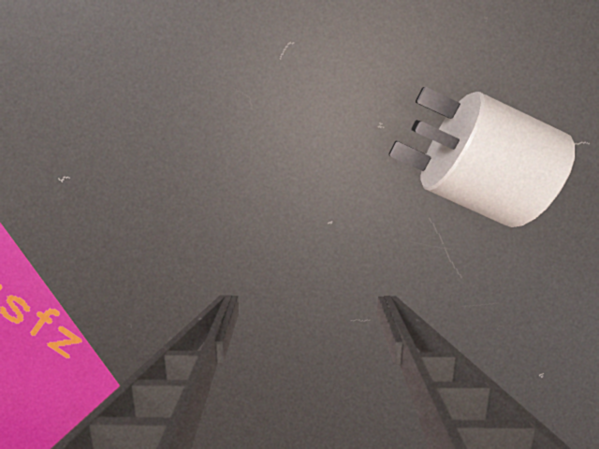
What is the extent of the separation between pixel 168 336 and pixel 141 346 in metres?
0.01

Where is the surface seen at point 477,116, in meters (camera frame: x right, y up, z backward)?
(0.058, 0.035, -0.135)

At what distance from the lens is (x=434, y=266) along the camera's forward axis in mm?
188

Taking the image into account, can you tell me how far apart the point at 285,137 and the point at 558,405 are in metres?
0.19

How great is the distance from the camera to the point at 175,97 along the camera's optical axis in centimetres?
17.1

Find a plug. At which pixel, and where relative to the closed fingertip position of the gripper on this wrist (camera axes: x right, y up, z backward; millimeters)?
[489, 157], offset (60, 43, -25)

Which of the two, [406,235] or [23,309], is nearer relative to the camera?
[406,235]

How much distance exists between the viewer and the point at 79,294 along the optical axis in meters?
0.20

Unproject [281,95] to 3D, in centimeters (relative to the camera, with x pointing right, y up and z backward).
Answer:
(-0.7, 5.2, -16.9)

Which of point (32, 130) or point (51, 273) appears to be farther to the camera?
point (51, 273)

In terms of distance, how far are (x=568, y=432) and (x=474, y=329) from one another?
0.08 meters

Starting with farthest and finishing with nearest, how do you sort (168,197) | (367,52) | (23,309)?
(23,309) > (168,197) > (367,52)

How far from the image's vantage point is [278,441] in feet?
0.74

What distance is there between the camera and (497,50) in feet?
0.52

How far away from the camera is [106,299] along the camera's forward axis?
0.20m

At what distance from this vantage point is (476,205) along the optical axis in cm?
14.8

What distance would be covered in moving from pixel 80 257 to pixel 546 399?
23.8cm

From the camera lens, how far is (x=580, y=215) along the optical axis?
0.18 metres
